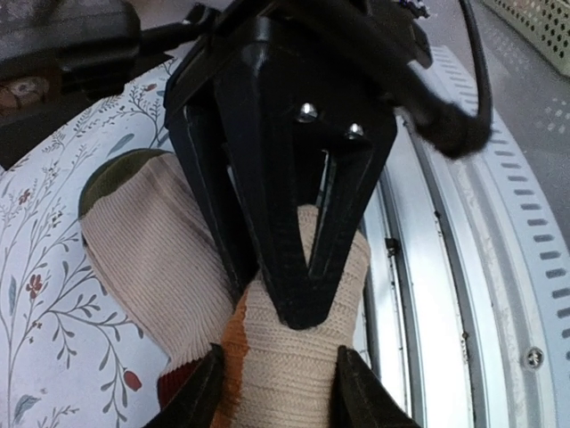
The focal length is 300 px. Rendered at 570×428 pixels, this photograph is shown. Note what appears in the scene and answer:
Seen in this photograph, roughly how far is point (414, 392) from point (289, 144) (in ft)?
0.349

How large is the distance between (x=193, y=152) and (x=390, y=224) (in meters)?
0.100

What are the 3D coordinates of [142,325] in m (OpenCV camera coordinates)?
(-0.064, 0.053, 0.122)

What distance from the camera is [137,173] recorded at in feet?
0.513

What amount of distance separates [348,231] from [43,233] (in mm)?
190

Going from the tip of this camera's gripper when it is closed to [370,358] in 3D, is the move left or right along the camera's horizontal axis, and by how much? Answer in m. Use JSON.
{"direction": "right", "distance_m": 0.036}

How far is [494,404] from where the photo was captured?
0.088 m

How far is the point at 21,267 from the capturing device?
0.143 m

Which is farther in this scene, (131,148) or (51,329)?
(131,148)

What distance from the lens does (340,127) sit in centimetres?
8.7

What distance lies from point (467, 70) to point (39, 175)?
37.9 centimetres

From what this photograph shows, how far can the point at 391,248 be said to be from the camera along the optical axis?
139 millimetres

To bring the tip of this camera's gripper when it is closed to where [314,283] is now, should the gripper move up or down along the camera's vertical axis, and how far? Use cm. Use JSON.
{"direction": "up", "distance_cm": 3.0}

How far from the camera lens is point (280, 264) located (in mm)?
81

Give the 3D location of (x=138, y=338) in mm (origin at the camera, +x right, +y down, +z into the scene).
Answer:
(-65, 59, 120)

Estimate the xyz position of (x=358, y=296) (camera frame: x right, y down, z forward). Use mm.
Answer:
(27, 31, 103)

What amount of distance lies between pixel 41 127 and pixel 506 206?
359 mm

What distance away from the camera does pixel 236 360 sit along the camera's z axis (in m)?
0.082

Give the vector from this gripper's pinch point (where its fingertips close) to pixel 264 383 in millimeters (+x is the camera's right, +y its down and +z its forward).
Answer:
(-5, -3, -18)

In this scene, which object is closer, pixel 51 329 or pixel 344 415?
pixel 344 415

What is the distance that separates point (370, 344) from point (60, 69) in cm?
14.0

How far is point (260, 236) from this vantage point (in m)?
0.081

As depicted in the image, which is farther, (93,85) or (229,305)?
(229,305)

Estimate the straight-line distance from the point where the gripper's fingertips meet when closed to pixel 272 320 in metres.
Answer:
0.021

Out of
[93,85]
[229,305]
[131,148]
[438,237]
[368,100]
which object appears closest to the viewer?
[93,85]

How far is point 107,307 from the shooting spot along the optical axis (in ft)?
0.421

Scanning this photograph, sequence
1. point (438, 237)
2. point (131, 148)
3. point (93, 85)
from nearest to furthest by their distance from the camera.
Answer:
1. point (93, 85)
2. point (438, 237)
3. point (131, 148)
